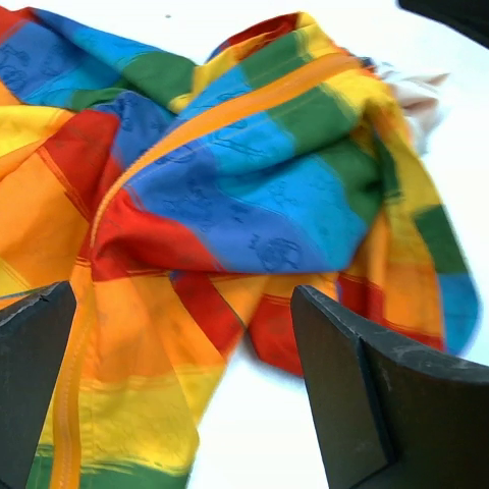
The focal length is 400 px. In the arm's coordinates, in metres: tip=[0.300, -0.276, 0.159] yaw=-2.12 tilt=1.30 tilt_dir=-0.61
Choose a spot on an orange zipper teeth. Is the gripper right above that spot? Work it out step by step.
Orange zipper teeth: pixel (310, 75)
Where the gripper would land: (158, 331)
Gap right in the image ≈ 0.092 m
Gap up in the image ≈ 0.169 m
Image right, in the arm's axes = (cos(yaw), sin(yaw)) = (cos(-2.12), sin(-2.12)) = (-0.522, -0.853)
Image up, in the arm's axes = (-sin(yaw), cos(yaw)) = (0.853, -0.522)
Move = gap right × image right + gap up × image up = 0.092 × (-0.522, -0.853) + 0.169 × (0.853, -0.522) = (0.096, -0.167) m
Goal = tip + move = (0.300, -0.276) + (0.096, -0.167) = (0.396, -0.443) m
Distance to move = √(0.096² + (-0.167)²) = 0.193 m
Lined up (within 0.02 m)? 0.193 ≥ 0.02, so no
